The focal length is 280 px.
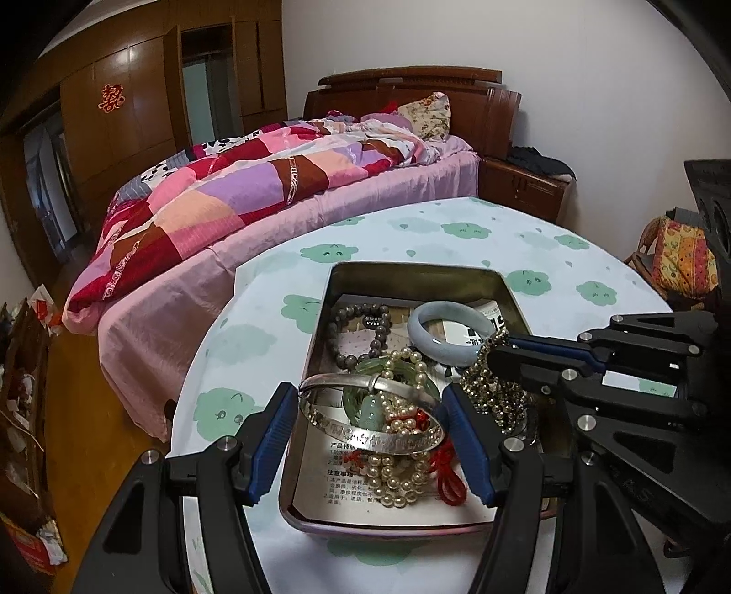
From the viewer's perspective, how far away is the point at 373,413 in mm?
151

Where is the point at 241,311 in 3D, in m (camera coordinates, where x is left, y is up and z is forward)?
(0.121, 0.003, 0.248)

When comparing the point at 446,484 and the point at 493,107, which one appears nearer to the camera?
the point at 446,484

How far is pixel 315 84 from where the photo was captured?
2.20 m

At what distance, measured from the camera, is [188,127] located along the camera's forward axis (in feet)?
6.01

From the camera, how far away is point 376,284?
0.814 feet

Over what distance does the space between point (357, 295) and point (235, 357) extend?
12.2cm

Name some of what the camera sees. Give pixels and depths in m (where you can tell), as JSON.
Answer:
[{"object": "metal tin", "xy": [457, 269], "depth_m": 0.229}, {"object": "dark beaded chain", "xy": [491, 388]}, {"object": "silver bangle", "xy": [365, 429]}, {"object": "dark bead bracelet", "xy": [358, 334]}, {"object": "nightstand", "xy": [525, 187], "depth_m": 1.255}, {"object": "pale jade bangle", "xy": [450, 331]}]

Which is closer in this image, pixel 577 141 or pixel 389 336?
pixel 389 336

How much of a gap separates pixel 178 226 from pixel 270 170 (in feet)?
1.13

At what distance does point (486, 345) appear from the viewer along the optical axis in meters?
0.14

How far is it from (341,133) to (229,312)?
54.44 inches

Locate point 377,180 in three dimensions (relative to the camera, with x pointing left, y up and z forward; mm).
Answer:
(-35, 520, 1003)

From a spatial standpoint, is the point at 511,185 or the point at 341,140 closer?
the point at 341,140

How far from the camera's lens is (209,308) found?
662 mm

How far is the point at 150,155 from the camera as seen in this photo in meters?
1.83

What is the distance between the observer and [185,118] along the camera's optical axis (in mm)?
1733

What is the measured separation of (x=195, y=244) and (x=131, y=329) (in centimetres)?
28.0
